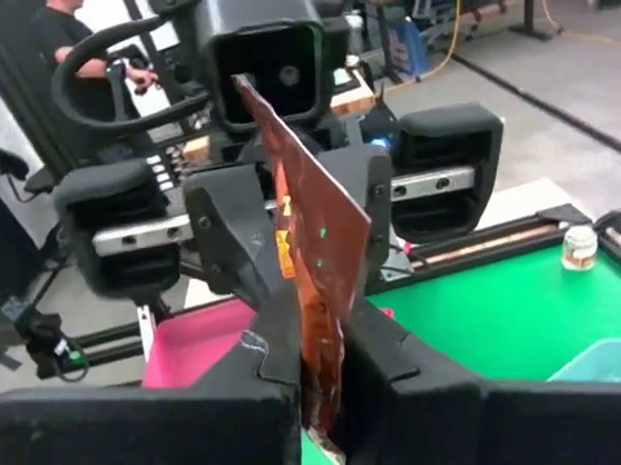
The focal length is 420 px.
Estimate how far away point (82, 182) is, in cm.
16.6
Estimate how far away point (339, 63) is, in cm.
17.6
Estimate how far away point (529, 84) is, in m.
3.31
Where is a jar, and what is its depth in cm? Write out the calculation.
Position in the image: (580, 251)
Opposite edges: (579, 226), (579, 270)
Size in the image = 270 − 226 = 44 px
Real size ≈ 6.7 cm
Distance = focal length × real size ÷ size in the image = 420 × 6.7 ÷ 44 = 64.0 cm
